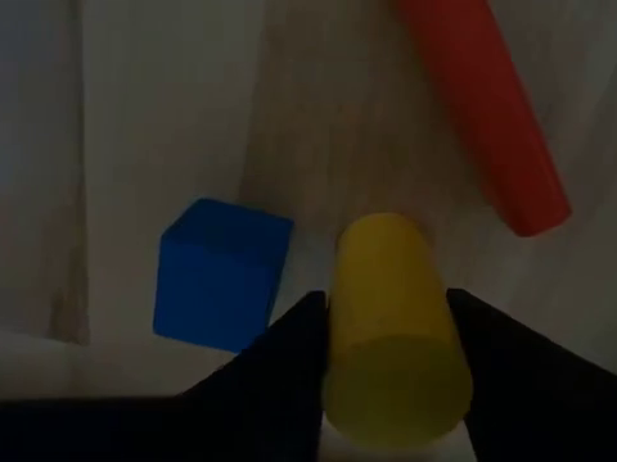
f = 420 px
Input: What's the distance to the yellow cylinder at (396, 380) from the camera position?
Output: Around 7.6 cm
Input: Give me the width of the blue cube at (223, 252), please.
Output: Around 2.9 cm
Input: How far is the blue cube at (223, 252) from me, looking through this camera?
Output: Around 9.9 cm
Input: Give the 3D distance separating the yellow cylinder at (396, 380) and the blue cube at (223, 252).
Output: Around 5.0 cm
